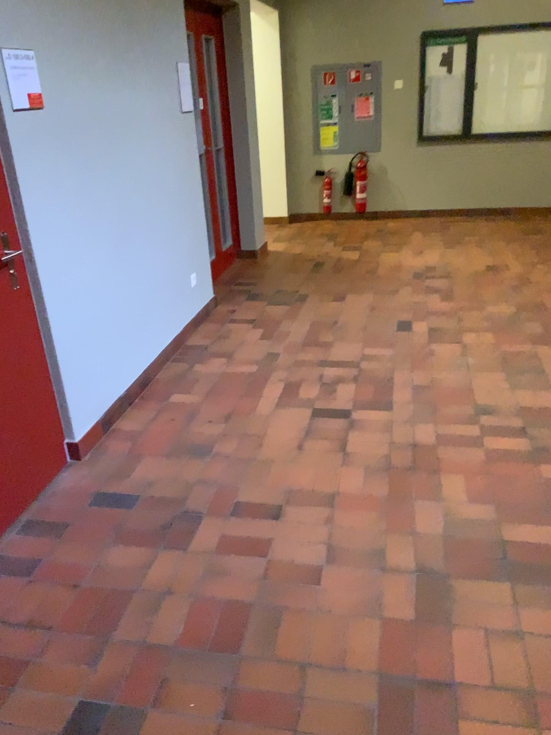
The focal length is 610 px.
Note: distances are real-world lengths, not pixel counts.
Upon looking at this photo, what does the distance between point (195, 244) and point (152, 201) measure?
726 mm

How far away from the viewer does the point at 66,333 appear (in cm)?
266

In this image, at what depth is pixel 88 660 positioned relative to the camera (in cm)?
179

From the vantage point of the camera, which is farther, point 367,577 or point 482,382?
point 482,382

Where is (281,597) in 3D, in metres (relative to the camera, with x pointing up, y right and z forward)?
(-0.77, 0.02, 1.97)

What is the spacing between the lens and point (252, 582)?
2033mm

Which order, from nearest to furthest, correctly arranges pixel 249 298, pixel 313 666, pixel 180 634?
1. pixel 313 666
2. pixel 180 634
3. pixel 249 298

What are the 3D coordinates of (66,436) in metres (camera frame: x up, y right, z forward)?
(-0.34, -0.92, 2.70)

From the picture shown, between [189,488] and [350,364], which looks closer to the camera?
[189,488]

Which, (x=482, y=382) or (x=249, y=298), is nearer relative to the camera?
(x=482, y=382)

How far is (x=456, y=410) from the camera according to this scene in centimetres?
300

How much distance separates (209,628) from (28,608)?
621 mm

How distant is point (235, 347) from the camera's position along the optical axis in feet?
12.9

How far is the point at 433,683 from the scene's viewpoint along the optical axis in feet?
5.42

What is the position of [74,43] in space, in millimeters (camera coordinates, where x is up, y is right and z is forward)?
(1379, -871, 2658)

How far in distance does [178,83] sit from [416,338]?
220 cm

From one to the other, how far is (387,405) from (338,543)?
3.52ft

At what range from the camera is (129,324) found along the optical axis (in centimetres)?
328

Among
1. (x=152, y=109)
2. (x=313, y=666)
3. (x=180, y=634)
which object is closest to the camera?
(x=313, y=666)

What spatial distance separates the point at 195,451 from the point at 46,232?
1143mm

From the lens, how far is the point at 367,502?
2.39 metres

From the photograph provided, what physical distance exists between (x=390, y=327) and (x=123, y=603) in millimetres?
2656

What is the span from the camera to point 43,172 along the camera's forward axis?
8.07 feet
